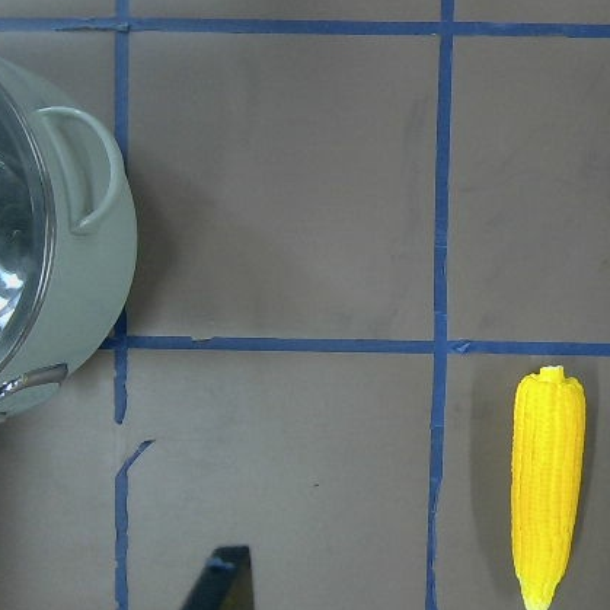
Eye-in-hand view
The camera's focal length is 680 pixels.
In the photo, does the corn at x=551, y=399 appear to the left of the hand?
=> nope
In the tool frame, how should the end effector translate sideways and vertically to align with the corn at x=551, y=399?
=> right 0.088 m and down 0.034 m
